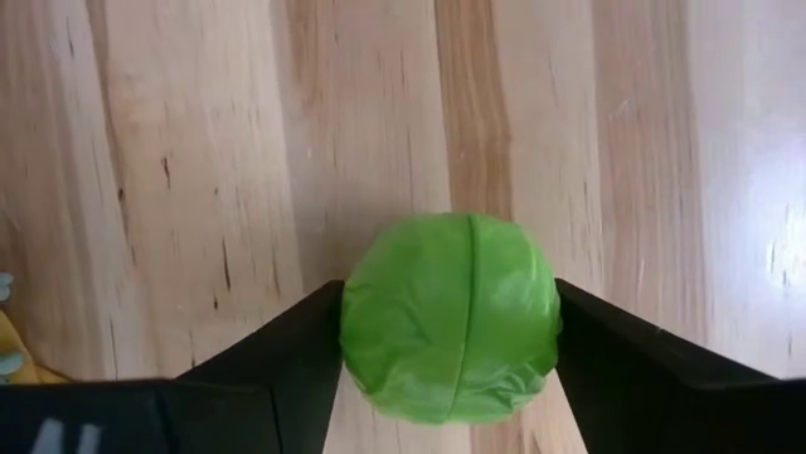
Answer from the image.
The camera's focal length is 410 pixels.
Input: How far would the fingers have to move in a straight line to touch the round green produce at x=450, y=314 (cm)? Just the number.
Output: 2.7
